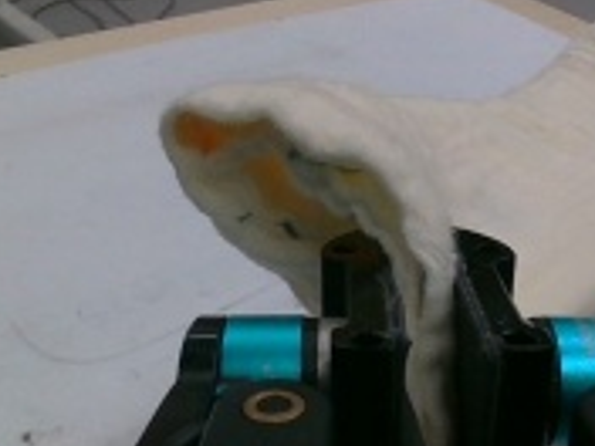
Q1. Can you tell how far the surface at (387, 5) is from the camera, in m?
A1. ~0.591 meters.

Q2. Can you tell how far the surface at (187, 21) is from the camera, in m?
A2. ~0.574 meters.

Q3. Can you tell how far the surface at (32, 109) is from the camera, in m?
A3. ~0.408 meters.

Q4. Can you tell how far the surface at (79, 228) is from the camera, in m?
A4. ~0.331 meters.

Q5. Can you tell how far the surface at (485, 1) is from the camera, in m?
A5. ~0.626 meters.

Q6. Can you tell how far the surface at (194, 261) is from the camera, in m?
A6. ~0.319 meters.

